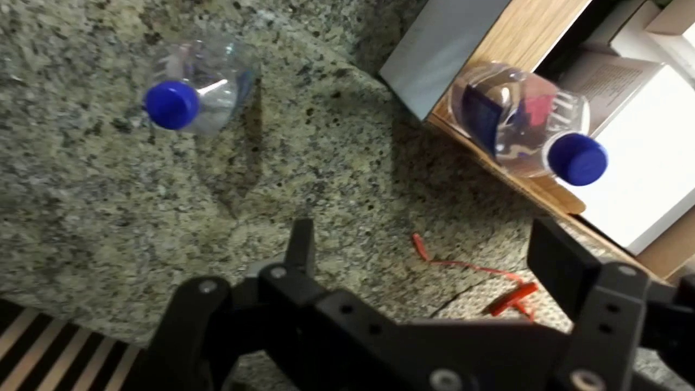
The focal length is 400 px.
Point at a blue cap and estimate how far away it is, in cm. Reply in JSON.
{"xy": [172, 103], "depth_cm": 25.0}
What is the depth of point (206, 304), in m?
0.100
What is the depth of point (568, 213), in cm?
41.7
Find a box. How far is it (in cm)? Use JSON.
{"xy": [640, 95], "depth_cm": 36.0}
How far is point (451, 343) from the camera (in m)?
0.090
